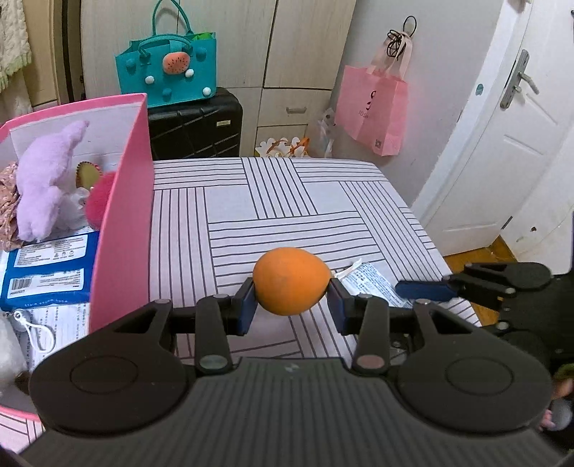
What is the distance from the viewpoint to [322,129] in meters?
1.140

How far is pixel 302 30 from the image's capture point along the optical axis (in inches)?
33.53

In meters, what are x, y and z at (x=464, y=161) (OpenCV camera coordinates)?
(0.565, -0.196, 0.720)

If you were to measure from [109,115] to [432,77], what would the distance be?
2.656 feet

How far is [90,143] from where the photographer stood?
9.25 inches

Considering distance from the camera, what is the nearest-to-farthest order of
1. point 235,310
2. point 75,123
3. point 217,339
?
point 217,339
point 235,310
point 75,123

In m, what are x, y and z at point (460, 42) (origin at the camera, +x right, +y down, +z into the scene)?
(0.474, -0.497, 0.501)

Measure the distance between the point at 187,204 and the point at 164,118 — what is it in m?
0.564

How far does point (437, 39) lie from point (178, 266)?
34.27 inches

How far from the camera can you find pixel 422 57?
644 mm

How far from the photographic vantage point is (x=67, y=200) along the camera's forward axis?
0.635 feet

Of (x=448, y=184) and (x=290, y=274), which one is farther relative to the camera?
(x=448, y=184)

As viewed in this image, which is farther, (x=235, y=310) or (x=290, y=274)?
(x=290, y=274)

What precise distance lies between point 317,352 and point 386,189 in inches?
10.57

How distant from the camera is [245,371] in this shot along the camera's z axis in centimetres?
5.5

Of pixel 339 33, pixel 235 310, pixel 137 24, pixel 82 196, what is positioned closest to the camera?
pixel 235 310

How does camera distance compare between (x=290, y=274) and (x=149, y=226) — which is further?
(x=149, y=226)

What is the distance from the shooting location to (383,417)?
4.0cm

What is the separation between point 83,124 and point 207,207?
6.48 inches

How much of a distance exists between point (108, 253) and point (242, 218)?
0.176 meters

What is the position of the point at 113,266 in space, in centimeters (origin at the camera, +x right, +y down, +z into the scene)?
(-9.2, 2.3, 11.7)

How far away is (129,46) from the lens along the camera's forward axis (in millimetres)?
626

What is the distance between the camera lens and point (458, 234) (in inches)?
42.42
